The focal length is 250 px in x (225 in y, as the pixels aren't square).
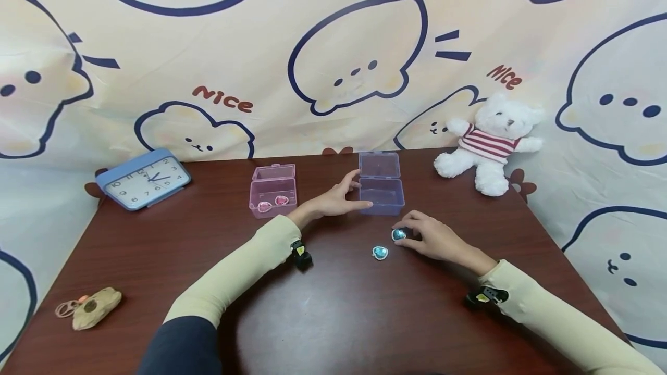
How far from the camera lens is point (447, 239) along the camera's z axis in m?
0.45

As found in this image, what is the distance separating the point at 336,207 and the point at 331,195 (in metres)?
0.03

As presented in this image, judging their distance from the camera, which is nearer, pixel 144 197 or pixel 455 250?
pixel 455 250

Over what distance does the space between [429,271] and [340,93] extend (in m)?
0.44

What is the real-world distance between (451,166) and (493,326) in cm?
37.8

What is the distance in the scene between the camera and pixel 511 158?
0.67m

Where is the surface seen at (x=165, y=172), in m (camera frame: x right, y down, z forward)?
(-0.386, -0.038, 0.551)

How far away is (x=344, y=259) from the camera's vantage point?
50.2cm

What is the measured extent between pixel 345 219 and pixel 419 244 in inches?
6.76

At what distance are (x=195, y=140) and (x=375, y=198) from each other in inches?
17.72

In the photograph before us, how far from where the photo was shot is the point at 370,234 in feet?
1.77

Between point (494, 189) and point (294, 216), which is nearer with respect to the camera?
point (294, 216)

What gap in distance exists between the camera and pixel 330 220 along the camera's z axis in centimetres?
56.8

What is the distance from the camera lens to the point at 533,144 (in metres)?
0.60

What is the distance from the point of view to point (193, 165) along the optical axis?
0.66 m

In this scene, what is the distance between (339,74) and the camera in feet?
1.59

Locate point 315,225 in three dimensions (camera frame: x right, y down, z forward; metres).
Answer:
(-0.054, 0.094, 0.557)

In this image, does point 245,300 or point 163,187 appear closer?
point 245,300

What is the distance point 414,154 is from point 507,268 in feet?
1.38

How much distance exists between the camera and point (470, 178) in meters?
0.65

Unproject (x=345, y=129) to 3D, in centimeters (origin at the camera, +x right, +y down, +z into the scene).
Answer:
(1.5, -16.6, 63.5)
